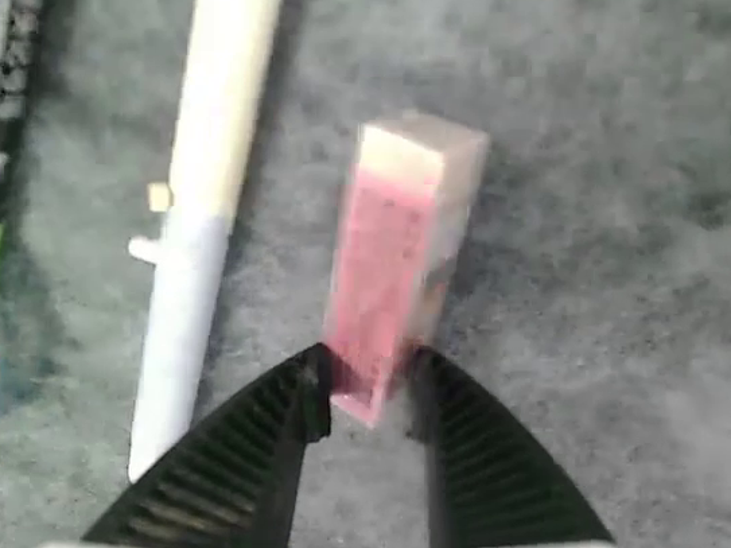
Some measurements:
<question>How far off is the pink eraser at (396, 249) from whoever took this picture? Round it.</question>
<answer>10 centimeters</answer>
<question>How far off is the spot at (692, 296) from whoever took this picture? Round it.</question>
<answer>12 centimeters</answer>
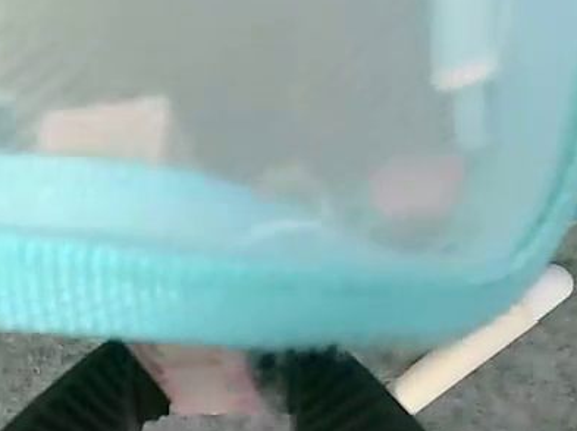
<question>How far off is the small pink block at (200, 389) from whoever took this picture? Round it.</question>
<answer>12 centimeters</answer>
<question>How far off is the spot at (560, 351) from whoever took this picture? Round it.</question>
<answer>21 centimeters</answer>
